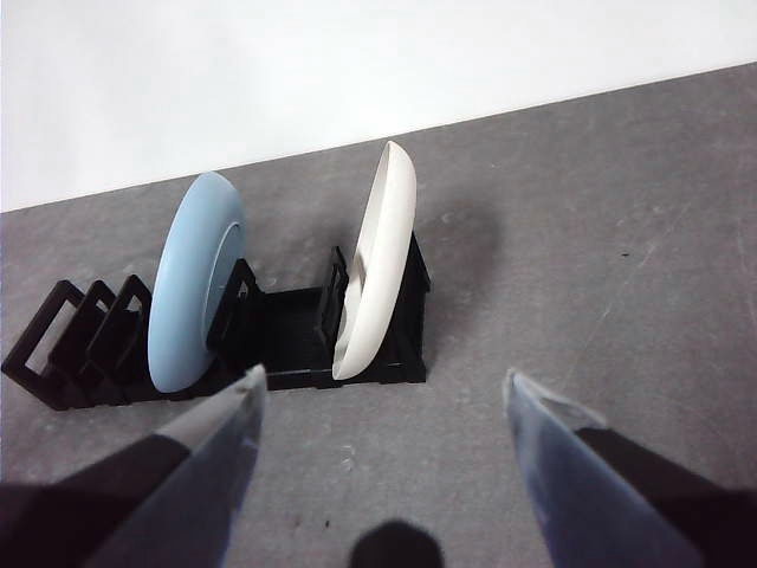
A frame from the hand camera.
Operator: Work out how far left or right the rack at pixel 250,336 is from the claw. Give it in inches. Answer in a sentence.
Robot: The off-center distance of the rack at pixel 250,336 from the gripper centerline is 5.5 in left.
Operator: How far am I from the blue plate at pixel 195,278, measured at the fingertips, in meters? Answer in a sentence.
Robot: The blue plate at pixel 195,278 lies roughly 0.309 m from the fingertips.
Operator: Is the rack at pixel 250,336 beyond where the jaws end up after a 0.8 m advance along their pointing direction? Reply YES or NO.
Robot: NO.
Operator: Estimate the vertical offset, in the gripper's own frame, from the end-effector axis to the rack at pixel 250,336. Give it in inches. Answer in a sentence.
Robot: For the arm to point straight at the rack at pixel 250,336, its up/down shift in the gripper's frame is 6.9 in down.
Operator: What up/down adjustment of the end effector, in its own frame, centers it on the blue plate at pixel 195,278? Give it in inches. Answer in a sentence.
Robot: The TCP, moving up or down in gripper coordinates to center on the blue plate at pixel 195,278, needs to go 2.8 in down.
